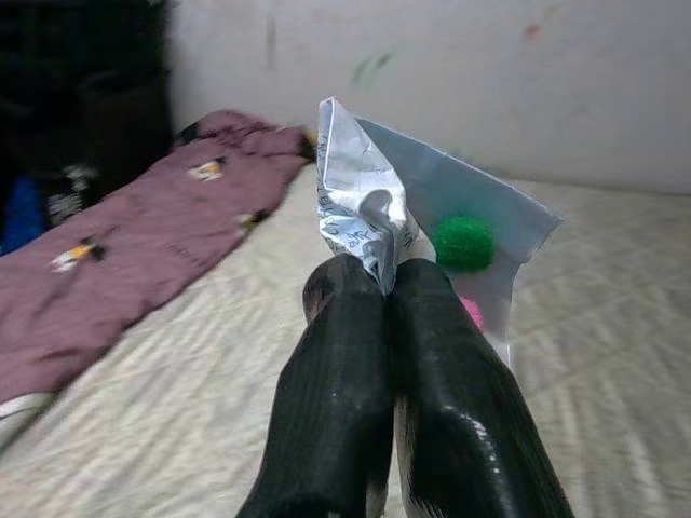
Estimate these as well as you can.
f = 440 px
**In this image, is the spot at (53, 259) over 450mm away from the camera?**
Yes.

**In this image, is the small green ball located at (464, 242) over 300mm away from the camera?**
No.

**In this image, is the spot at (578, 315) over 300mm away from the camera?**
Yes.

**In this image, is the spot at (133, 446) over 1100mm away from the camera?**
No.

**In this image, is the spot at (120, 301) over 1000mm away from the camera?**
No.

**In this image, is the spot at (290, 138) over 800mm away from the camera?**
Yes.

